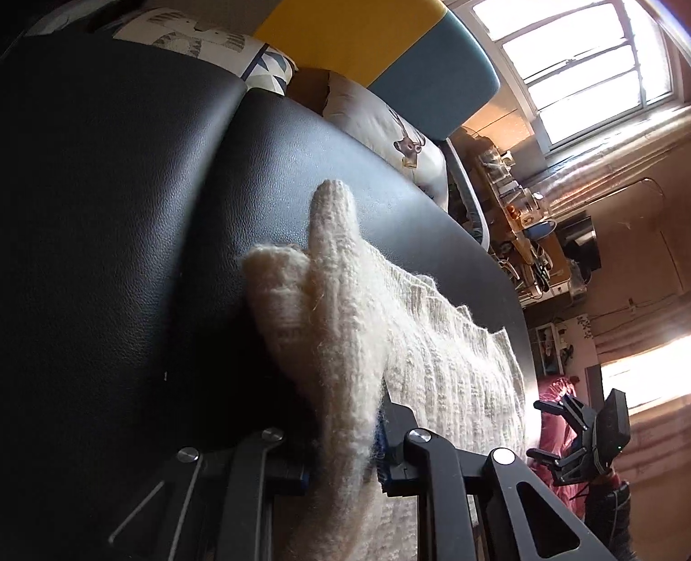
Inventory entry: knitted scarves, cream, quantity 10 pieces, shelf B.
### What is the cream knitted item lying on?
It is lying on a black, leather-like padded surface.

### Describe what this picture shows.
A black gripper holds a cream knitted item over a black leather-like surface, with cushions, a cluttered desk, bright windows and a second gripper in the background.

### I need to know which of the spot at (156, 248) and the deer-print cushion at (390, 129) is farther from the camera.
the deer-print cushion at (390, 129)

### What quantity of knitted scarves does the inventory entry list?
10 pieces

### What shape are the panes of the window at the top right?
The window panes are rectangular.

